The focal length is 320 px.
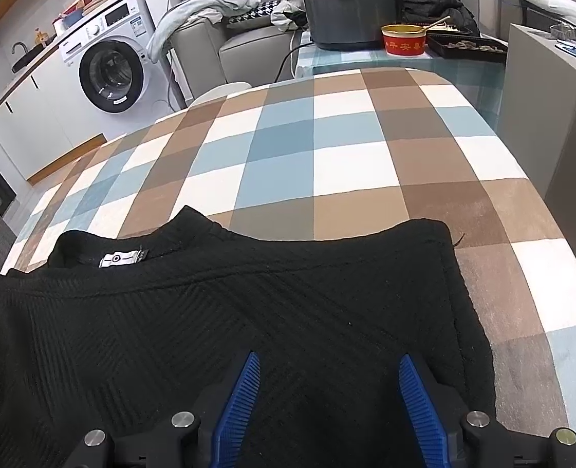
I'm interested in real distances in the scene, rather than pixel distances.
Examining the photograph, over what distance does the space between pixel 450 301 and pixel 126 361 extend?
0.621 feet

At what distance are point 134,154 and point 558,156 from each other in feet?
2.214

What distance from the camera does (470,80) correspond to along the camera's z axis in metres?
0.677

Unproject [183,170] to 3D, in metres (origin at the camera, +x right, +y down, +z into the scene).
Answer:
(-0.117, -0.073, 0.335)

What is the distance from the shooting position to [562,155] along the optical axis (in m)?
0.360

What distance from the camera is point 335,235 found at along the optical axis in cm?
21.2

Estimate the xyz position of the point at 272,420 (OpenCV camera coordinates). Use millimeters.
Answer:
(-9, 84, 124)

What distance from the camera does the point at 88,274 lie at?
0.217m

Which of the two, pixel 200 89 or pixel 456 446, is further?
pixel 200 89

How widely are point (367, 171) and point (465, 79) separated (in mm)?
697

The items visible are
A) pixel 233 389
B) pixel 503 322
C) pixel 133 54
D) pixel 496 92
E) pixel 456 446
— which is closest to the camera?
pixel 456 446

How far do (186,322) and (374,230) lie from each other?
13.5 cm

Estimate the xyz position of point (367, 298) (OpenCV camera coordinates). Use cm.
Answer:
(4.1, 3.3, 15.6)

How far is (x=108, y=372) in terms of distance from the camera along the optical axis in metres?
0.160

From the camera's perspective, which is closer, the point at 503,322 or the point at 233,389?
the point at 233,389

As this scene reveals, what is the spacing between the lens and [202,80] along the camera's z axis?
1.472 metres

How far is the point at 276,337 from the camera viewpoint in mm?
154

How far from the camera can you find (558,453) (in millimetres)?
38

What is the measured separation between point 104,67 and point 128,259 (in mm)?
2086

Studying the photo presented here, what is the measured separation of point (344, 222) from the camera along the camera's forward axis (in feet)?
0.717

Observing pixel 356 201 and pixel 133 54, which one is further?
pixel 133 54

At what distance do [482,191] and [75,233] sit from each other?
365 mm

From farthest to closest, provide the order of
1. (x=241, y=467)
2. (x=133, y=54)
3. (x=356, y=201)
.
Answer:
(x=133, y=54) > (x=356, y=201) > (x=241, y=467)
